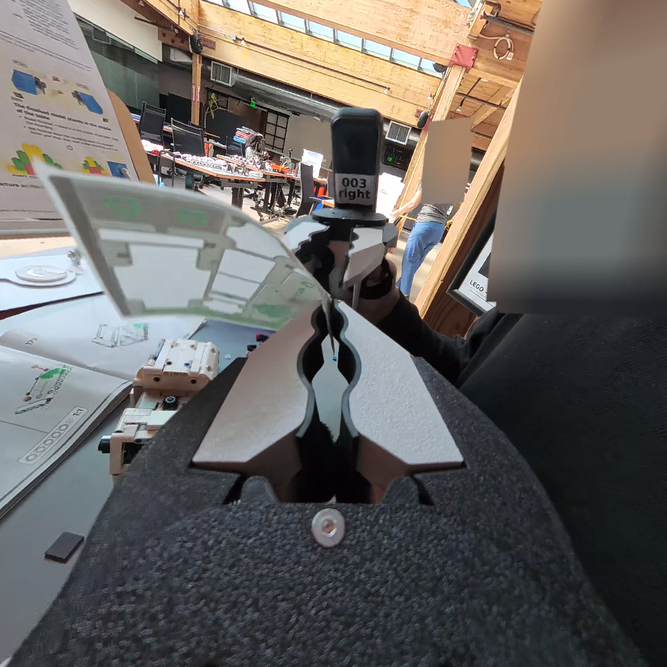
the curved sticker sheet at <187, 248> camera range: 9.5 centimetres
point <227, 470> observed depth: 6.3 centimetres
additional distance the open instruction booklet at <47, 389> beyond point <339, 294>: 4.1 centimetres
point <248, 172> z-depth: 376.0 centimetres
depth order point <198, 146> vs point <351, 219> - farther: point <198, 146>
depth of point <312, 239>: 22.5 centimetres
